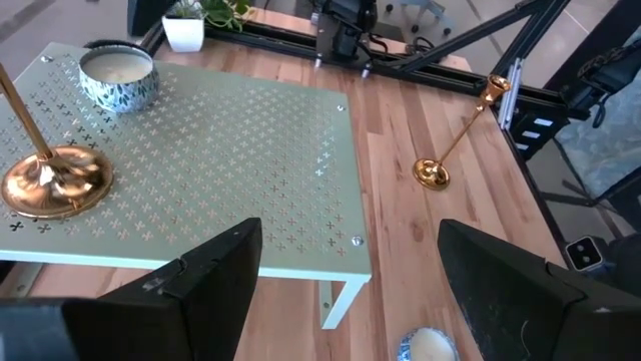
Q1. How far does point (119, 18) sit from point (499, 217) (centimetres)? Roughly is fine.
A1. 260 centimetres.

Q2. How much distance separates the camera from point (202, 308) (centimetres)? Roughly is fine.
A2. 7 centimetres.

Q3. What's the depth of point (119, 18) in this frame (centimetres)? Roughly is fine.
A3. 216 centimetres.

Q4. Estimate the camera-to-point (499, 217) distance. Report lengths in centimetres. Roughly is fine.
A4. 54 centimetres.

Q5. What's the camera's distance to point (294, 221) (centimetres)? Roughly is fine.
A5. 27 centimetres.

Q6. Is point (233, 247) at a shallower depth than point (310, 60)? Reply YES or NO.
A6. YES.

